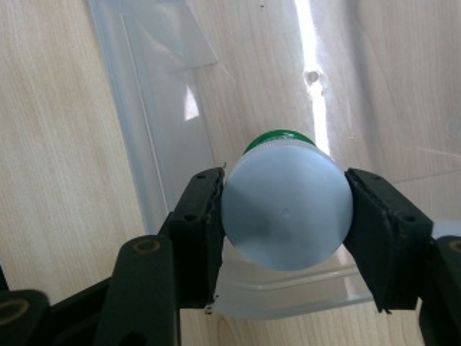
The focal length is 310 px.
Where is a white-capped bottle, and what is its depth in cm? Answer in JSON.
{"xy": [284, 212], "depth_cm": 8.9}
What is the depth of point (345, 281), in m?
0.202
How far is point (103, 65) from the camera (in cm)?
18.2
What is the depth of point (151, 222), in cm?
19.7
